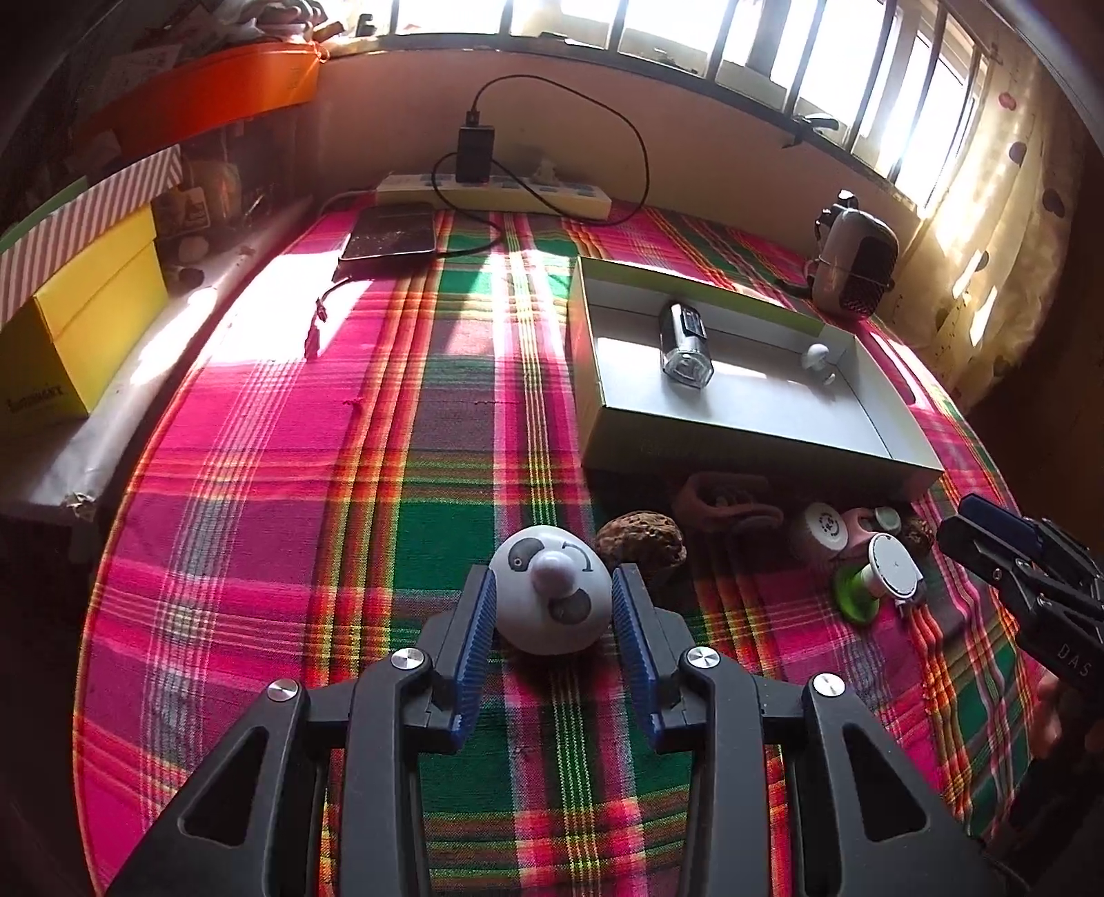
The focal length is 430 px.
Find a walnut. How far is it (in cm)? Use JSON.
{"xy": [646, 540], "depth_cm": 13.6}
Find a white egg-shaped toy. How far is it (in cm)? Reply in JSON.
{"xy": [553, 586], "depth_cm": 12.4}
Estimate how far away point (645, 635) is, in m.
0.087
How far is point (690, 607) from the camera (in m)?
0.151
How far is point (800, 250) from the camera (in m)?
0.569
